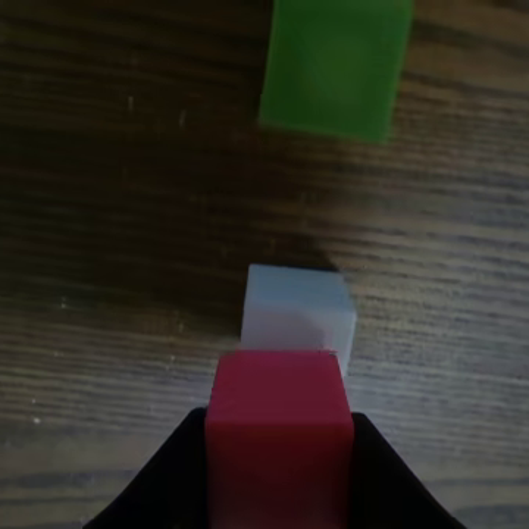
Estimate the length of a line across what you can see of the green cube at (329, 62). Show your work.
Physical size ≈ 2.6 cm
Edges: (268, 54), (400, 72)
Size in the image = √((400 − 268)² + (72 − 54)²) = 133 px
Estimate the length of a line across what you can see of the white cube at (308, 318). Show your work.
Physical size ≈ 2.6 cm
Edges: (244, 310), (354, 325)
Size in the image = √((354 − 244)² + (325 − 310)²) = 111 px
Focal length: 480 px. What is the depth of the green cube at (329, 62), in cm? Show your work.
Distance from the camera = focal length × physical size / size in the image = 480 × 2.6 / 133 = 9.4 cm
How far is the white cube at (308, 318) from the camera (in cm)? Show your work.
Distance from the camera = focal length × physical size / size in the image = 480 × 2.6 / 111 = 11.2 cm
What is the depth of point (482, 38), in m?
0.11
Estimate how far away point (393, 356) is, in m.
0.14
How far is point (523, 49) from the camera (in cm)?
11.4
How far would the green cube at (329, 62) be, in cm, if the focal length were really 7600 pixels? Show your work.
Distance from the camera = focal length × physical size / size in the image = 7600 × 2.6 / 133 = 148.6 cm
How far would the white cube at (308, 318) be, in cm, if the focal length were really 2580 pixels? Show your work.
Distance from the camera = focal length × physical size / size in the image = 2580 × 2.6 / 111 = 60.4 cm
